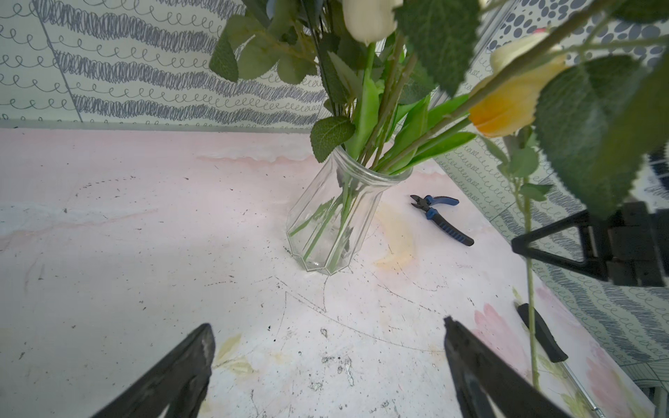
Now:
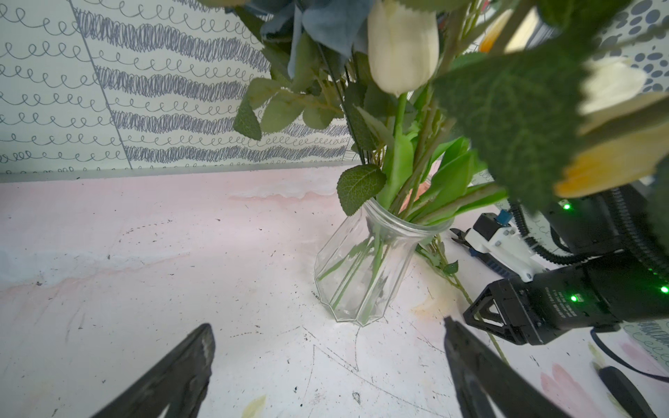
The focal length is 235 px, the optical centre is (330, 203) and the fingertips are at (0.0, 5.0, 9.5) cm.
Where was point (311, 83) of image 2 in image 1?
[287, 29]
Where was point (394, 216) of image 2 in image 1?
[362, 166]
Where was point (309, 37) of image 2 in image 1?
out of view
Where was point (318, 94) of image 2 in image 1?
[294, 43]
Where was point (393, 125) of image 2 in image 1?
[362, 76]
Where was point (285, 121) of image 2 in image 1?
[261, 69]
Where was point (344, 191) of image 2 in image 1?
[317, 139]
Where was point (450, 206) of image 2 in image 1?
[408, 150]
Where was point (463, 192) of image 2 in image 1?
[419, 139]
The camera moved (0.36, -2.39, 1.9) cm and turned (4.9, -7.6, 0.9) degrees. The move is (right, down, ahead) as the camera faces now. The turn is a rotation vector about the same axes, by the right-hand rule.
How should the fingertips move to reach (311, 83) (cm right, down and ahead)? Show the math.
Same point in image 1: (287, 29)
Lens distortion: small, but non-square pixels can throw off triangulation
Depth by eye ≈ 15.7 cm
Right of the camera ≈ -1.3 cm
Down from the camera ≈ -7.5 cm
Offset = (right, down, depth) - fingertips = (-1.3, -7.5, 15.7) - (0.0, 5.0, 9.5) = (-1.3, -12.5, 6.2) cm
Would the fingertips close on that exact spot? no
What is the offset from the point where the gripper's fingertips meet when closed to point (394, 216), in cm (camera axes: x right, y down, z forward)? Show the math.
Same point in image 1: (362, 166)
Lens distortion: small, but non-square pixels can throw off triangulation
Depth by eye ≈ 18.5 cm
Right of the camera = (x - centre x) · depth / focal length = (394 - 330) · 18.5 / 235 = 5.0 cm
Down from the camera = (y - centre y) · depth / focal length = (216 - 203) · 18.5 / 235 = 1.0 cm
Offset = (right, down, depth) - fingertips = (5.0, 1.0, 18.5) - (0.0, 5.0, 9.5) = (5.0, -4.0, 9.0) cm
Would the fingertips close on that exact spot? no
